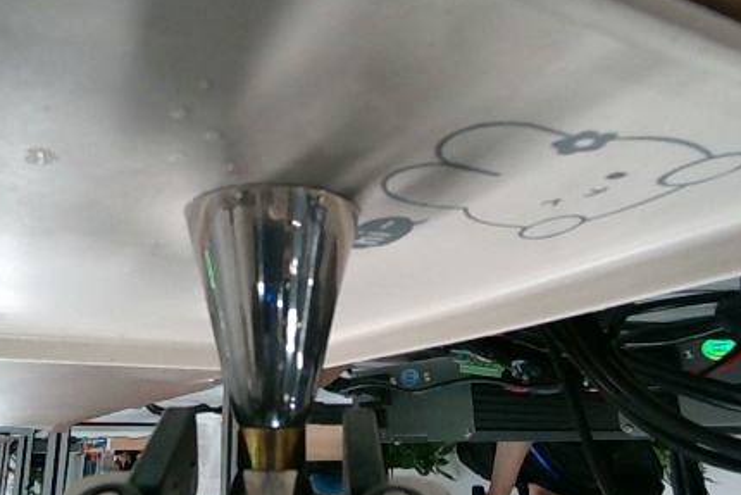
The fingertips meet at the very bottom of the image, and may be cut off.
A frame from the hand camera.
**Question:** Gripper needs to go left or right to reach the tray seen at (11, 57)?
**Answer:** left

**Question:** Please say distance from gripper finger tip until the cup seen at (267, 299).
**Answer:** 2.1 inches

